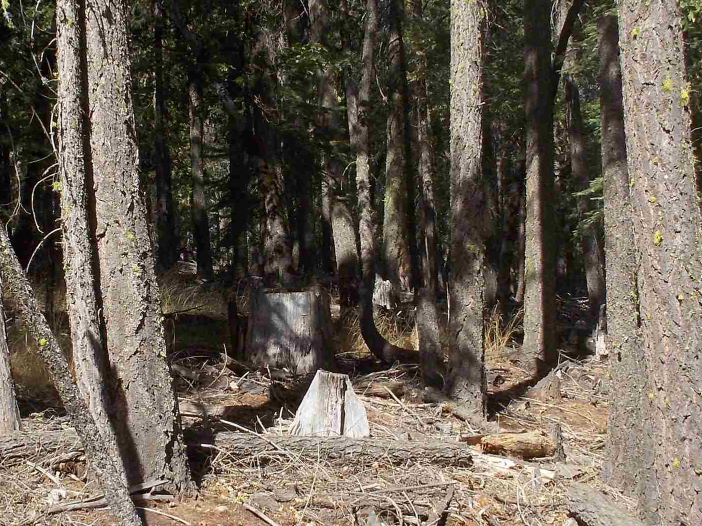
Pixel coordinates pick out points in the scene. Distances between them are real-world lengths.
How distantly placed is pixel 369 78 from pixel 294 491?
37.1ft

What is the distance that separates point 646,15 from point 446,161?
26.0m

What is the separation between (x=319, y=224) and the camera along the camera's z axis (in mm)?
29668

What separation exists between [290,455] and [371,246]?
35.1 ft

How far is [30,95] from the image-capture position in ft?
28.2

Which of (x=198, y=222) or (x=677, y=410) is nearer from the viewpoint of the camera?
(x=677, y=410)

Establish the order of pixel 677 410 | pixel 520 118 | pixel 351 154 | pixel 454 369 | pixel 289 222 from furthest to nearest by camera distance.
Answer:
pixel 520 118
pixel 351 154
pixel 289 222
pixel 454 369
pixel 677 410

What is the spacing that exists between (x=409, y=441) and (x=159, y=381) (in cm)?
274

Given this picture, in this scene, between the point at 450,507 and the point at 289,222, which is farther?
the point at 289,222

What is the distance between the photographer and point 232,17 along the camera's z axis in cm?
1213

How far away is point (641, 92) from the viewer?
15.8 ft

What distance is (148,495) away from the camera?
6.41 m

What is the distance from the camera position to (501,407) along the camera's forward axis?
36.7 ft

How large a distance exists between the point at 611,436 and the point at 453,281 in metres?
2.65

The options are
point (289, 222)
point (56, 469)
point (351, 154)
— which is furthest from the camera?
point (351, 154)

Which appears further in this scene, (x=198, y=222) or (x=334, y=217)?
(x=198, y=222)

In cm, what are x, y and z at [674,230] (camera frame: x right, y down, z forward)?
(150, -15, 474)

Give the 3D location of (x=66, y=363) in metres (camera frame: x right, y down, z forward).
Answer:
(-1.54, 0.55, 5.06)

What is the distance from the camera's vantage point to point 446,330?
40.2ft

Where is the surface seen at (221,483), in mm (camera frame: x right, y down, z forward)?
(-948, 1610, 6874)

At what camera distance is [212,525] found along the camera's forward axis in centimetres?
629

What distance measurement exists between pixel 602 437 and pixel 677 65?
620cm

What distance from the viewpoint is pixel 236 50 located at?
12.0 metres
